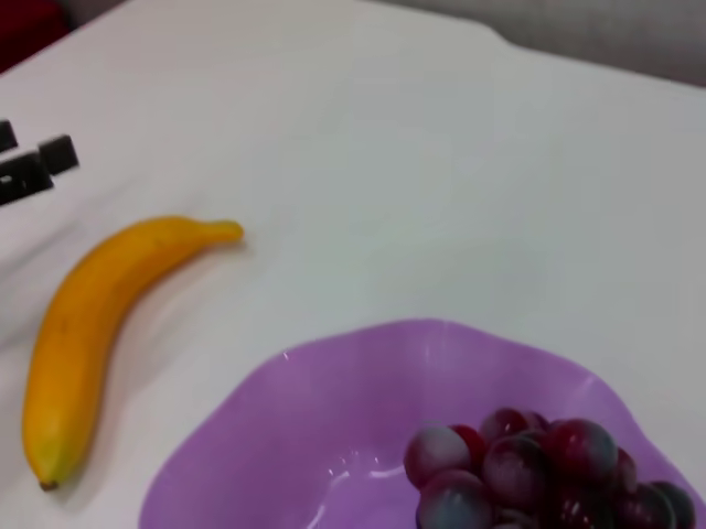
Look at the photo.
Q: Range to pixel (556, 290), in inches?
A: 15.3in.
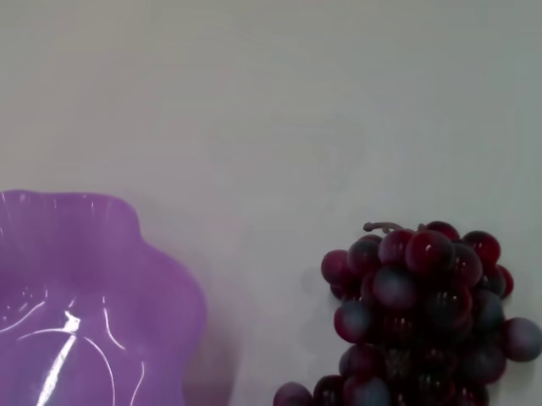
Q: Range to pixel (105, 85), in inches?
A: 16.2in.
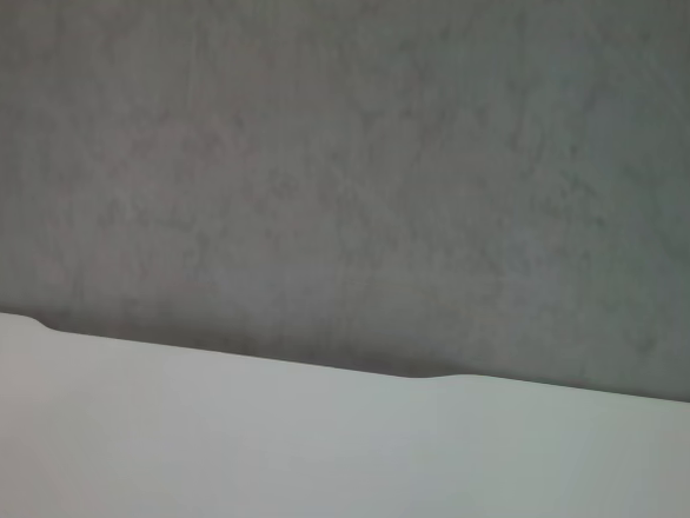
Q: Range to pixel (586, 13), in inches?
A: 18.7in.
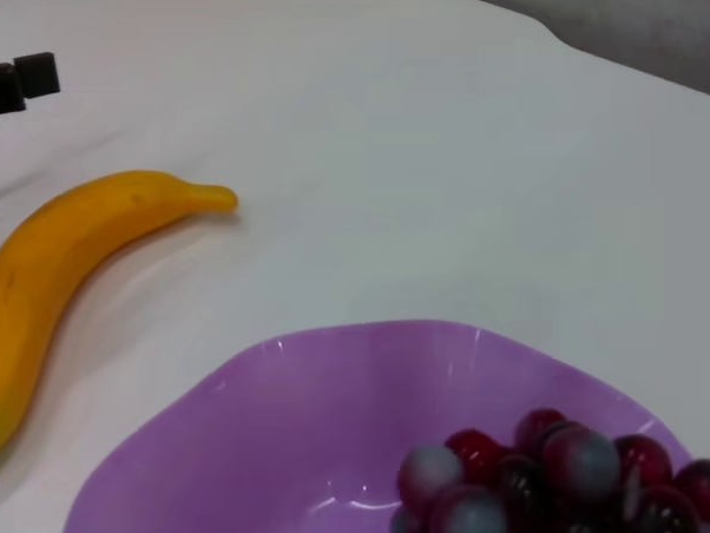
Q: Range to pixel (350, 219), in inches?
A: 16.2in.
